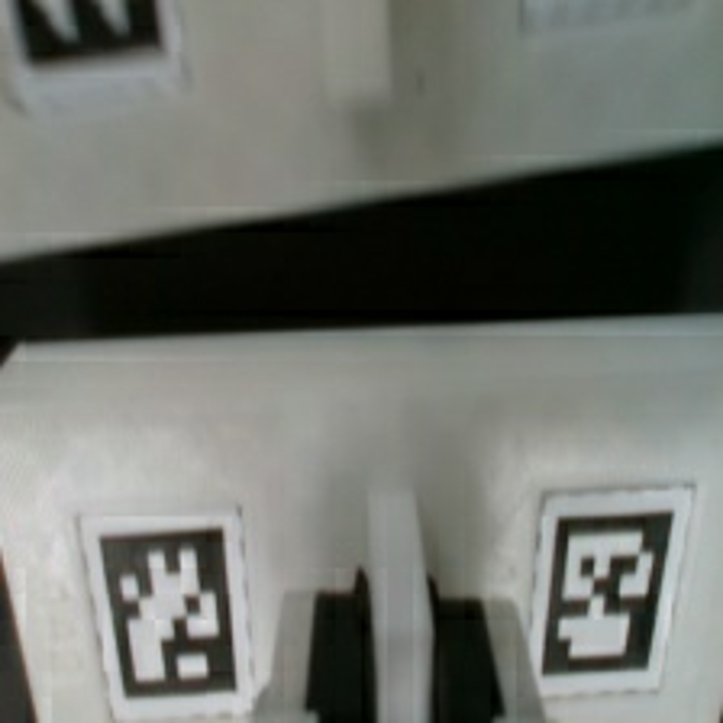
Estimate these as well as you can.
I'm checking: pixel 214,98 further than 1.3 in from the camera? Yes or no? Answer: Yes
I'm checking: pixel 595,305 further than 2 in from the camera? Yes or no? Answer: Yes
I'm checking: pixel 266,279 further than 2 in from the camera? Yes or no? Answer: Yes
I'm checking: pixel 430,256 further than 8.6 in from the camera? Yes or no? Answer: No
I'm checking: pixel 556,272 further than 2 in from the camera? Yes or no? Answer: Yes
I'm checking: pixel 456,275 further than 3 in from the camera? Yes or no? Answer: Yes
